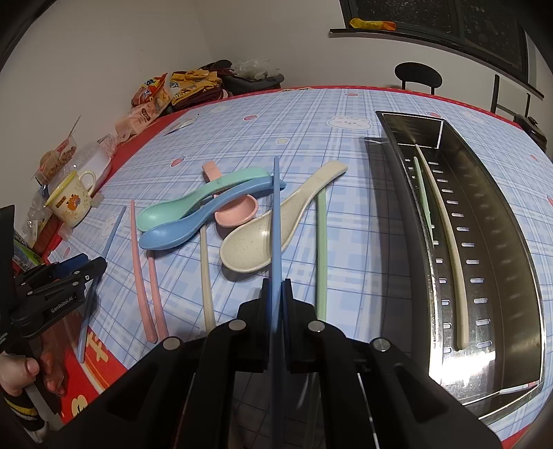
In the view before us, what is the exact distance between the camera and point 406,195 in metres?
0.120

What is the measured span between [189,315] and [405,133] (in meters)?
0.290

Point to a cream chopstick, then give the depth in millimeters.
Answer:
(207, 276), 152 millimeters

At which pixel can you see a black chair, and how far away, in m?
(418, 76), 0.629 m

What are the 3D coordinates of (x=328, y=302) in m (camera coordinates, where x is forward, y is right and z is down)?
(0.123, 0.033, 0.045)

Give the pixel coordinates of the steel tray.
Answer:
(511, 241)

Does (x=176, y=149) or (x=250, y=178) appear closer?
(x=250, y=178)

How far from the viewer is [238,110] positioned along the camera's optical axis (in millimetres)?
423

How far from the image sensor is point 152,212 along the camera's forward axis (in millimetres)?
197

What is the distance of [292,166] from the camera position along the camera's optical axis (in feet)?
0.732

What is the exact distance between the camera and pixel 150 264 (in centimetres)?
17.3

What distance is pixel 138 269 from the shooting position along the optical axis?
0.174m

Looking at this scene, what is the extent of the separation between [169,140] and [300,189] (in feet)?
1.289

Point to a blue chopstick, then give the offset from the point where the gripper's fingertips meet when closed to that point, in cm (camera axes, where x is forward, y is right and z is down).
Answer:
[276,221], offset (2.2, 0.0, -4.3)

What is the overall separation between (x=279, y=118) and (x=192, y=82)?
0.814 meters

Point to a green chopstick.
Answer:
[422,193]

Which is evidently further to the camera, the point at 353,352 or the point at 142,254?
the point at 142,254

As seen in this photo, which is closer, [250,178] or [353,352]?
[353,352]

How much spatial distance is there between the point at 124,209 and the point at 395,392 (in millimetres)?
351

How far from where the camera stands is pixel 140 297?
15.3cm

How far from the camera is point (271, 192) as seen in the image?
0.202 meters

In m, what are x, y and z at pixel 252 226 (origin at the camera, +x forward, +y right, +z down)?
(0.156, -0.017, -0.002)
